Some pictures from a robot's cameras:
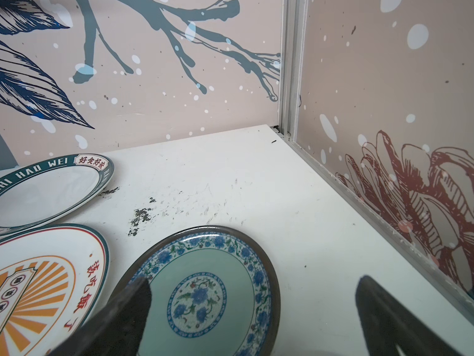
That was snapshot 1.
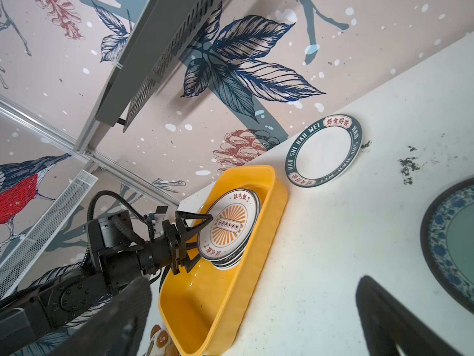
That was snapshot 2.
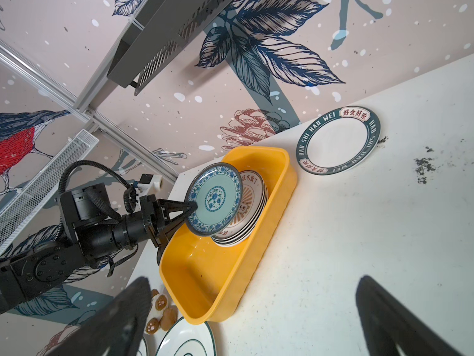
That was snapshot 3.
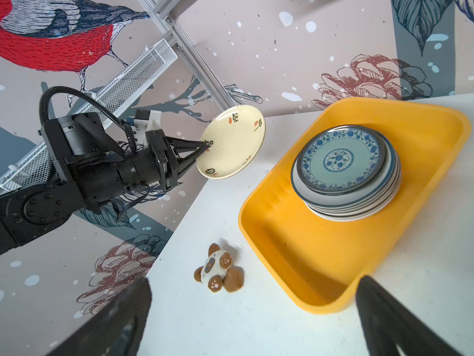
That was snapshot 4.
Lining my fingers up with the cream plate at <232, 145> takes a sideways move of 0.036 meters to the left.
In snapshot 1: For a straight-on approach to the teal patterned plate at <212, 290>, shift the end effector 0.039 meters to the left and 0.105 meters down.
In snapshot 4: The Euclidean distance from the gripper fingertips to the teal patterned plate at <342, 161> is 0.339 meters.
